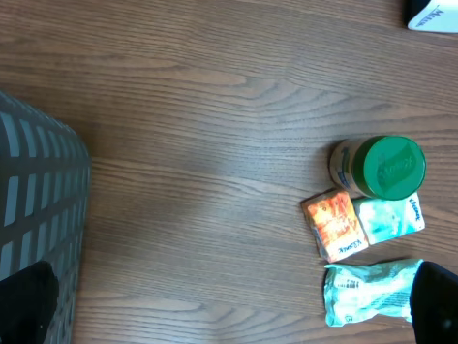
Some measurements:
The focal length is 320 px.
Query: Please tell me the depth of the green-lidded jar as seen from the camera. In m, please. Tell me briefly.
Result: Somewhere near 0.308 metres.
Query: Set the gripper width for the green-lidded jar: how wide is it? In m, please. Tell me briefly.
Result: It's about 0.062 metres across.
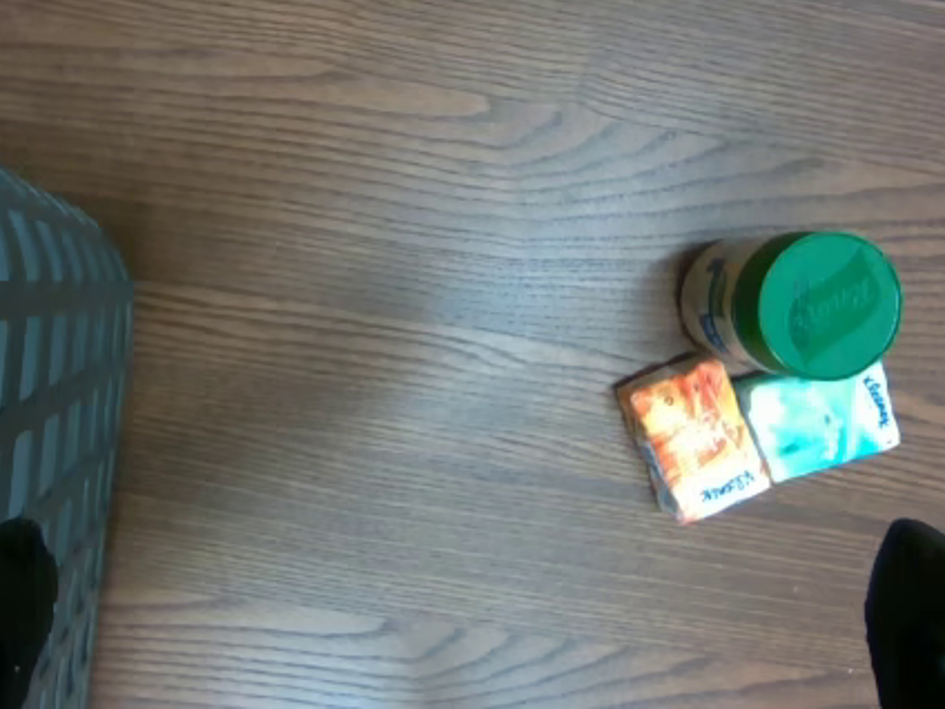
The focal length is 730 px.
Query: Please tell me the depth of the green-lidded jar as seen from the camera. In m, please. Tell me briefly.
Result: Somewhere near 0.309 metres.
